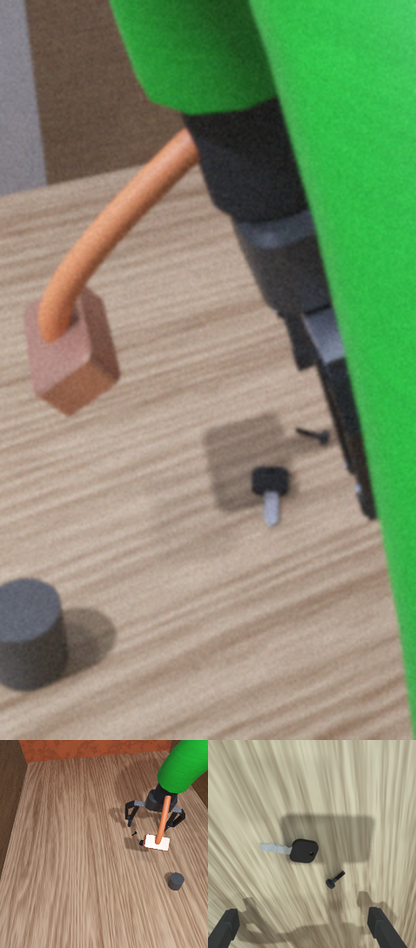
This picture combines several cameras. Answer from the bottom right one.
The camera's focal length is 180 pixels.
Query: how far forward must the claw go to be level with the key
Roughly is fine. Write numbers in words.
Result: two centimetres
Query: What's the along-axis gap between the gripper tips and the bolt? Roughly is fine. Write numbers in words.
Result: three centimetres
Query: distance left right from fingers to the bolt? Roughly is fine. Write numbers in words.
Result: right by three centimetres
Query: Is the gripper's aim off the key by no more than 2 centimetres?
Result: no
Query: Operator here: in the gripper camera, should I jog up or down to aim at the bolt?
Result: up
